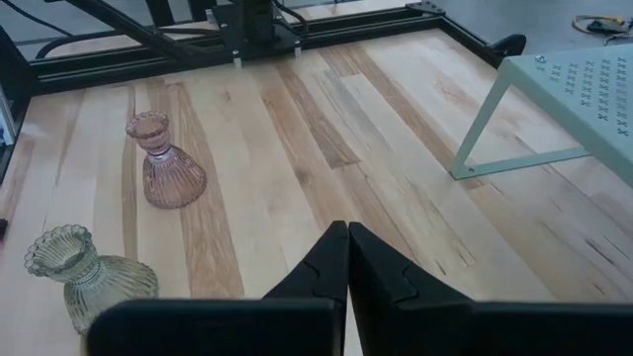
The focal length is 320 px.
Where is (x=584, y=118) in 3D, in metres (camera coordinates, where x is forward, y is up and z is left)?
(0.214, 0.041, -0.178)

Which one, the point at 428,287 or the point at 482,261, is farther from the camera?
the point at 482,261

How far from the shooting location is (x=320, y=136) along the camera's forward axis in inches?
16.75

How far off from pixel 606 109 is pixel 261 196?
11.95 inches

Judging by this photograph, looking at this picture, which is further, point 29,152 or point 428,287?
point 29,152

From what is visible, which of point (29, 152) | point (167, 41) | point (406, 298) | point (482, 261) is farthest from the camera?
point (167, 41)

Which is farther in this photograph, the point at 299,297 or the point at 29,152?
the point at 29,152

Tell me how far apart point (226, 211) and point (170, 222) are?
58 mm

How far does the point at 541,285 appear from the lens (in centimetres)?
29.6

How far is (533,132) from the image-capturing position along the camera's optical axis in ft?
1.45

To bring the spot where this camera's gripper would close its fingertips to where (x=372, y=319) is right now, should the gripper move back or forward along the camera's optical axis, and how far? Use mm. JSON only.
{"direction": "back", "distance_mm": 37}

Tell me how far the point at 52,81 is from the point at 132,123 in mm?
286

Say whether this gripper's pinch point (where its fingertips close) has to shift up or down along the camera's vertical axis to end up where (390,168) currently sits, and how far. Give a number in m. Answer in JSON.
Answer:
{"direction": "up", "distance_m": 0.032}

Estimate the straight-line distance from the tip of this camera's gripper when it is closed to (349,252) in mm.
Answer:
26

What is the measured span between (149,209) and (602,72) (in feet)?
1.42

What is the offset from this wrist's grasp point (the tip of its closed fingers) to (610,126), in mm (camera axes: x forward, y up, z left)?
(99, 54, -180)

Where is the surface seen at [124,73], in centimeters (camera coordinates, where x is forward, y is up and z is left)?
(49.5, 16.5, 30.0)

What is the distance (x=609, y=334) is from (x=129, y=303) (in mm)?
53

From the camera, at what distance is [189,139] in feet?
1.37

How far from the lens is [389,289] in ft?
0.20

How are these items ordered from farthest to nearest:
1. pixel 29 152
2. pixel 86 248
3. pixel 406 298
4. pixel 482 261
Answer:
1. pixel 29 152
2. pixel 482 261
3. pixel 86 248
4. pixel 406 298

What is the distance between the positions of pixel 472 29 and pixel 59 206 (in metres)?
0.71

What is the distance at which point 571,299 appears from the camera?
28.8cm

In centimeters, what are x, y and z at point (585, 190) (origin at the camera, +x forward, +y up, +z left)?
(37.3, -1.2, -31.2)

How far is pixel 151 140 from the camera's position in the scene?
0.30 meters

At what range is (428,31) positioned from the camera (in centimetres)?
64.3

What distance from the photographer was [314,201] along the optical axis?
355 millimetres
